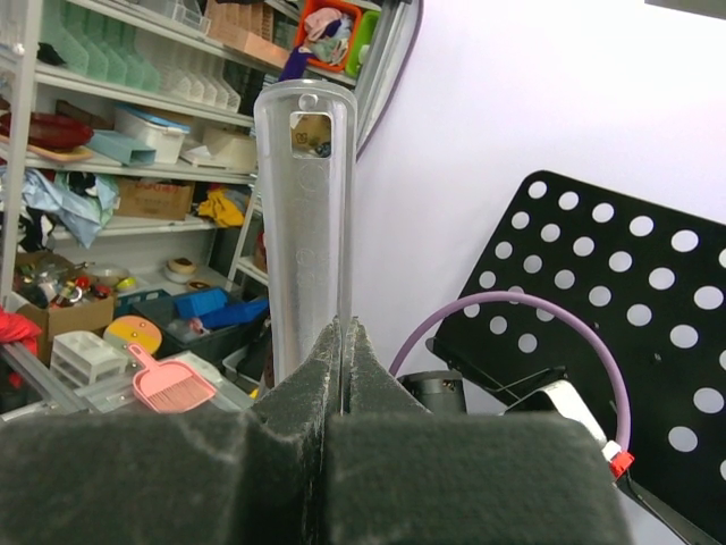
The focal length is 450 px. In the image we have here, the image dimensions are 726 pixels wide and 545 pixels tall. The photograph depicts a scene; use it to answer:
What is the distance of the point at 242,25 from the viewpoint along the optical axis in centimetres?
210.4

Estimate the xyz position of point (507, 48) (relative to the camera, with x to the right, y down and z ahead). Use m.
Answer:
(0.197, -0.315, 0.614)

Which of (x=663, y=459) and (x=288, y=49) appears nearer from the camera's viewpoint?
(x=663, y=459)

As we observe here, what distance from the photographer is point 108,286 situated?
7.347ft

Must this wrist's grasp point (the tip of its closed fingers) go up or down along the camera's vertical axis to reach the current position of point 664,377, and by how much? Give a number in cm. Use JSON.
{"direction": "down", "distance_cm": 8.1}

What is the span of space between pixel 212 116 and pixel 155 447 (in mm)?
2504

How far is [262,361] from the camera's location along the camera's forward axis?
7.625 ft

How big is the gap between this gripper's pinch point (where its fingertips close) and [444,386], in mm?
221

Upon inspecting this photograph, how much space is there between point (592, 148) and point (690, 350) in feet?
0.870

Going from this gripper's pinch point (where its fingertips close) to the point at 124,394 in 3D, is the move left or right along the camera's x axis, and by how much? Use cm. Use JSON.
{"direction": "left", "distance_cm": 48.6}

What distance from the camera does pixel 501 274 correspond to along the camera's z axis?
56.4cm

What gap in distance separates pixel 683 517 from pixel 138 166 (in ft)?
7.289

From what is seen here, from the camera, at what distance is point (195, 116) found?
2351 mm

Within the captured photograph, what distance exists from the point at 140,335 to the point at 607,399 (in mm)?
2044

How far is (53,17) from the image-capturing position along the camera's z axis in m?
1.618

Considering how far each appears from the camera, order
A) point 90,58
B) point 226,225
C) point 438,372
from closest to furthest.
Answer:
point 438,372, point 90,58, point 226,225

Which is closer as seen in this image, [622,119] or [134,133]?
[622,119]

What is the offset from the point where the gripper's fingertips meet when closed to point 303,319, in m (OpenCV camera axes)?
(-0.015, -0.004, 0.004)

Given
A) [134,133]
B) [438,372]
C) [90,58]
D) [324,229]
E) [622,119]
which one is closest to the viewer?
[324,229]

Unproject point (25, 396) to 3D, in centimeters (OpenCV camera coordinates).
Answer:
(-63.2, 22.6, 81.7)

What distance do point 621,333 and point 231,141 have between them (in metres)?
2.471

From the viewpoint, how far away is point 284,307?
0.153 m

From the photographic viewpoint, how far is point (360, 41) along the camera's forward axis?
6.994 feet

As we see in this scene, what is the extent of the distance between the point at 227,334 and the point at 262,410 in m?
2.411

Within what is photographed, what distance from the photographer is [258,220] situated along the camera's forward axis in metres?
2.688

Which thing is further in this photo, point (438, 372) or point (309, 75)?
point (309, 75)

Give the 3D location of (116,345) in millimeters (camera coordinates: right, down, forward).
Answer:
(-1108, 314, 1960)
